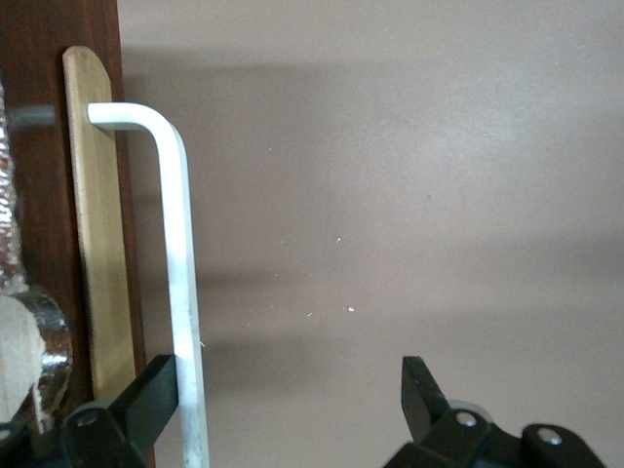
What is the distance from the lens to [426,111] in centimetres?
28.4

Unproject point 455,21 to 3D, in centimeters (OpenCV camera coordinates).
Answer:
(10.5, -16.2, 28.0)

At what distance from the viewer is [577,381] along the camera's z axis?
0.968 ft

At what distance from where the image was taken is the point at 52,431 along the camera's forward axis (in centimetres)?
11.0

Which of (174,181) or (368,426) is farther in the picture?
(368,426)

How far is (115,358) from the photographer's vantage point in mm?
146

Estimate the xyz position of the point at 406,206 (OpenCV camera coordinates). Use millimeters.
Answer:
(69, -24, 287)

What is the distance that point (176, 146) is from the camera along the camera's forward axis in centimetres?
14.0

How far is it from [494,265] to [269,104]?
0.211 metres

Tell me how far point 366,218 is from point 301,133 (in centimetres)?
8.1

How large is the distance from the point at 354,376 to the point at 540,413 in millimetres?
151

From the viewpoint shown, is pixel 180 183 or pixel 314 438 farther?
pixel 314 438

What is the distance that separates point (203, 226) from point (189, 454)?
0.176 m

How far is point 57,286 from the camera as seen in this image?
0.129 m

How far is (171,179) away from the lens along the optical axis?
0.458 feet

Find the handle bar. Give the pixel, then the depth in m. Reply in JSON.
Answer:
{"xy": [181, 274], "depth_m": 0.140}

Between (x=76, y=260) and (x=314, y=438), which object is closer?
(x=76, y=260)

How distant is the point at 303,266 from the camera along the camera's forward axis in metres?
0.290
